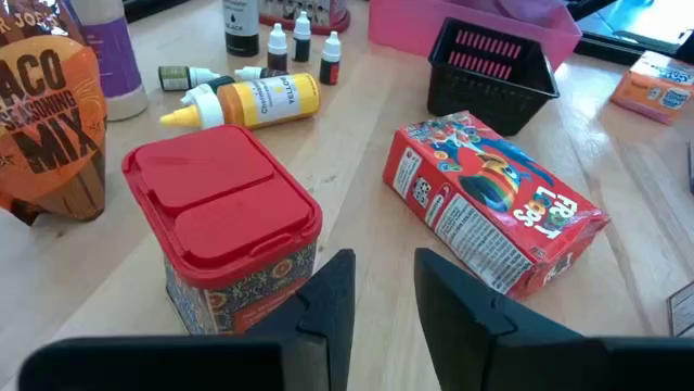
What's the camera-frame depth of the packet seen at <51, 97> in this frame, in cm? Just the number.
16.1

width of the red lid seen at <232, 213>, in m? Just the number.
0.048

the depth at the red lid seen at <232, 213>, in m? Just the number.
0.113

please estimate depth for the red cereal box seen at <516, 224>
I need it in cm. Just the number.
18.5

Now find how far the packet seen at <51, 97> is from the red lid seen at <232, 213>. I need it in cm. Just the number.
12.2

